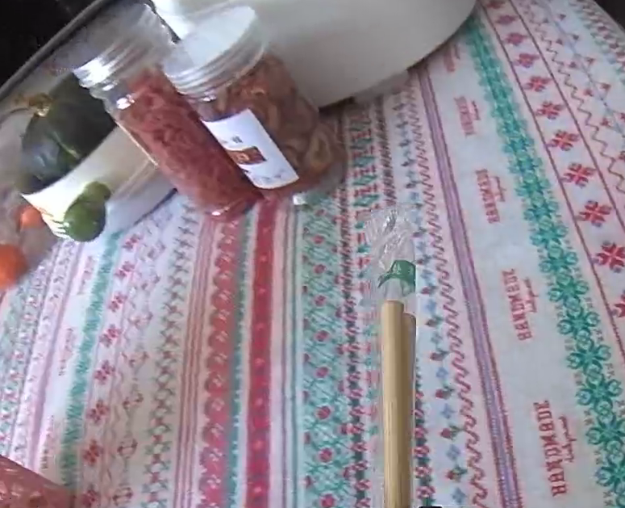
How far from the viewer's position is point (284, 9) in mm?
342

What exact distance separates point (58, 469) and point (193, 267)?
0.16 meters

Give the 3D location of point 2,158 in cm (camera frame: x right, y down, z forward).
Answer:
(-29.5, -10.1, 50.6)

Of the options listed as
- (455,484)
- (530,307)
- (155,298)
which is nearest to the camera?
(455,484)

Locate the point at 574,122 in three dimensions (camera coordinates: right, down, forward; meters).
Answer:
(0.144, -0.079, 0.308)

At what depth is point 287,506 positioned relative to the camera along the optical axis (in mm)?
250

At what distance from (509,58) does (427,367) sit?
22.9 cm

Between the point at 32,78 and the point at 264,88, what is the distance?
386mm

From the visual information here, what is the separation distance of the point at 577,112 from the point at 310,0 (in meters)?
0.17

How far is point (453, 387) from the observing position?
24.6 cm

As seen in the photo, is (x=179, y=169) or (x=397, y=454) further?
(x=179, y=169)

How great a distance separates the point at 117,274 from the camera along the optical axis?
43.6 centimetres

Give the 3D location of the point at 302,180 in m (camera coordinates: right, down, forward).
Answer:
(-0.007, -0.044, 0.356)

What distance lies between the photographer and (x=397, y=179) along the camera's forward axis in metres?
0.35

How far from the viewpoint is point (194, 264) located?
0.39m

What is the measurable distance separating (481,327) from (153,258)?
25.4cm

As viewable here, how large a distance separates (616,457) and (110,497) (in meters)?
0.27

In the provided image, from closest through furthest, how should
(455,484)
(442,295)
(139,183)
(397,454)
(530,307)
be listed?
(397,454)
(455,484)
(530,307)
(442,295)
(139,183)

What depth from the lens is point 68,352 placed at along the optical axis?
0.41 metres

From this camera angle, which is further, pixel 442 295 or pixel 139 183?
pixel 139 183

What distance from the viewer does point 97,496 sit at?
31.5cm

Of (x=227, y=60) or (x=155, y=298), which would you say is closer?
(x=227, y=60)

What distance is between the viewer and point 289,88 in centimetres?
33.1
